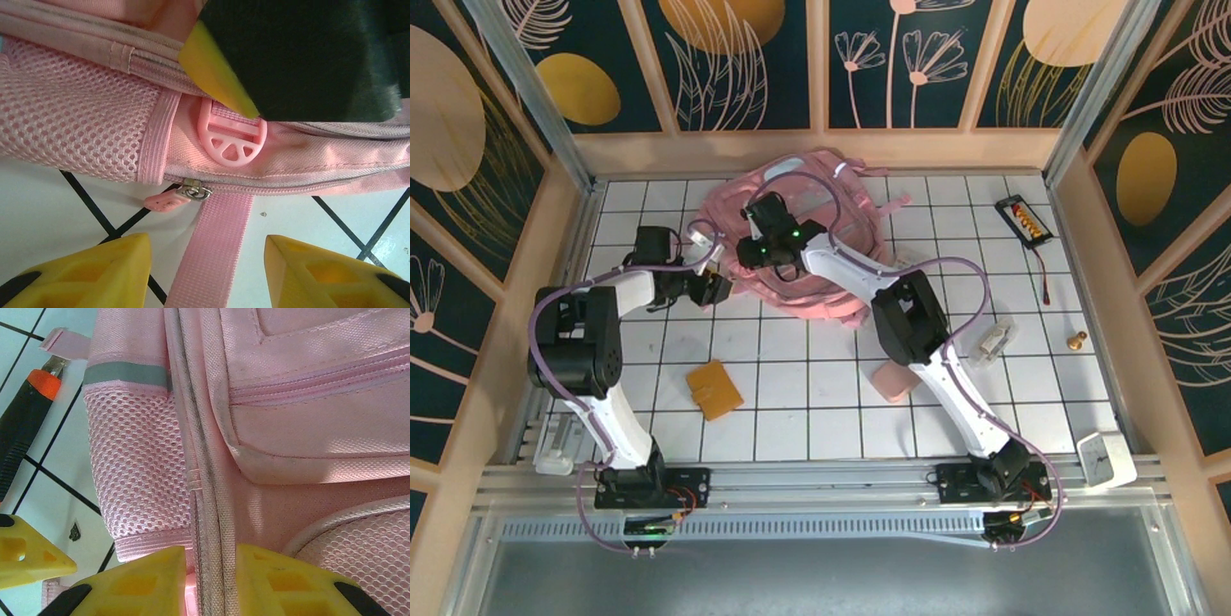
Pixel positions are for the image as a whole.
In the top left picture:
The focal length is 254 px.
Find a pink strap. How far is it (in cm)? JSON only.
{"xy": [218, 243], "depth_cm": 12.1}
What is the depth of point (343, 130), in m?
0.11
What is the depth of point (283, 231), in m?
0.14
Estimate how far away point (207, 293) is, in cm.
11.1
